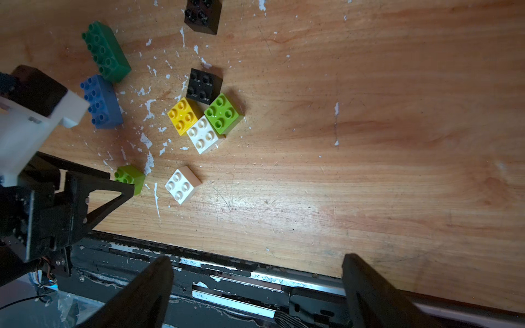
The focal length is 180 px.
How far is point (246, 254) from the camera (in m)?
0.244
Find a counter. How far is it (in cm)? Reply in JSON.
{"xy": [369, 113], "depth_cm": 18.6}
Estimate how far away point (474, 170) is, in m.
0.169
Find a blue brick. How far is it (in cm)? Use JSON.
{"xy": [102, 102], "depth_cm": 25.3}
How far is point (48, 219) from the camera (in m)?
0.171
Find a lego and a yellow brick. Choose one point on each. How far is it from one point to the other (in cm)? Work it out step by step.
Lego: pixel (203, 133), depth ≈ 22.2 cm
Yellow brick: pixel (182, 116), depth ≈ 22.8 cm
Offset in the image plane ≈ 3.4 cm
Depth offset = 22.8 - 22.2 = 0.6 cm
Straight-line distance = sqrt(offset in the image plane^2 + depth offset^2) = sqrt(3.4^2 + 0.6^2) = 3.5 cm
